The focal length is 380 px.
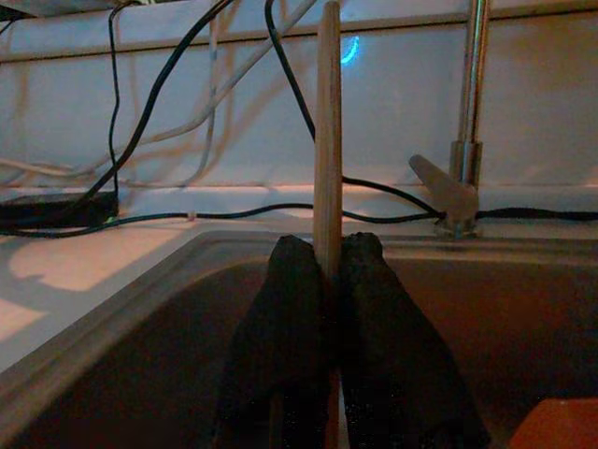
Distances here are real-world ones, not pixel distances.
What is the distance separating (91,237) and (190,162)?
0.14 meters

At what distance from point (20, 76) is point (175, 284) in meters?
0.39

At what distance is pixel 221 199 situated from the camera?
45.7 cm

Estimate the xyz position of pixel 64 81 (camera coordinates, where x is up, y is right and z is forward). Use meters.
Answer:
(0.168, -0.288, 0.454)

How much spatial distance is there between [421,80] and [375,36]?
0.07m

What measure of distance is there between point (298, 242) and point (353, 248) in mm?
13

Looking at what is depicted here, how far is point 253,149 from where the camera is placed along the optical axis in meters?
0.44

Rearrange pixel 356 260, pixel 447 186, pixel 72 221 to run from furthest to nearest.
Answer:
pixel 72 221
pixel 447 186
pixel 356 260

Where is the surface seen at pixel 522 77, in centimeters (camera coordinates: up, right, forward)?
(13.7, 21.8, 35.8)

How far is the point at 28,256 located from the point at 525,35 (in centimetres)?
52.7

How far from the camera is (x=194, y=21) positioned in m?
0.39

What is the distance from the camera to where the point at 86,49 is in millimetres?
427

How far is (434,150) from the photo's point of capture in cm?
39.6

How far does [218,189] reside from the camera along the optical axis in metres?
0.46

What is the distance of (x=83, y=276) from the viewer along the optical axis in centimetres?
31.5

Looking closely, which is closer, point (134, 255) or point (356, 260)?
point (356, 260)

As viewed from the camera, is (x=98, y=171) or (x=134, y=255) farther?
(x=98, y=171)

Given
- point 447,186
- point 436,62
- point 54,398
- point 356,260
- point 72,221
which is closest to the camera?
point 356,260

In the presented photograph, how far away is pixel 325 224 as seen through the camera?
8.6 centimetres

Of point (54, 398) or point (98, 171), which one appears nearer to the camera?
point (54, 398)

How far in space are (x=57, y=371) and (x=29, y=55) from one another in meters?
0.42

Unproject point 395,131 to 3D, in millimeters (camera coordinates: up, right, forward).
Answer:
(94, 104, 399)

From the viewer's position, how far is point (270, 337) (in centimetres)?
6.1
